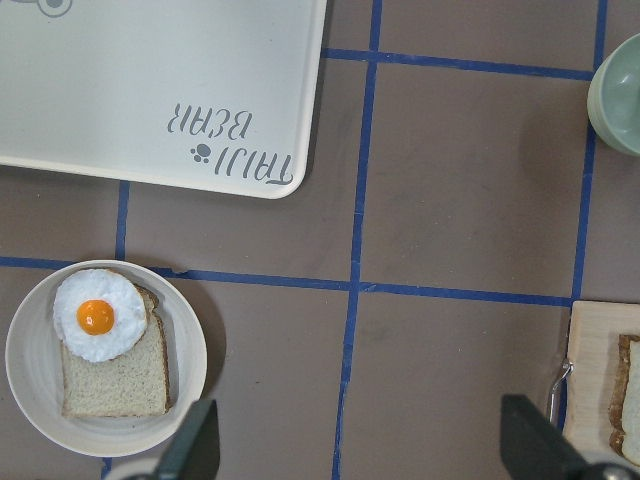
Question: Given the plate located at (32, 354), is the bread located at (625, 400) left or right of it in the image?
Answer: right

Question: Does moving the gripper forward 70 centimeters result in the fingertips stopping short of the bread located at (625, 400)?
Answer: no

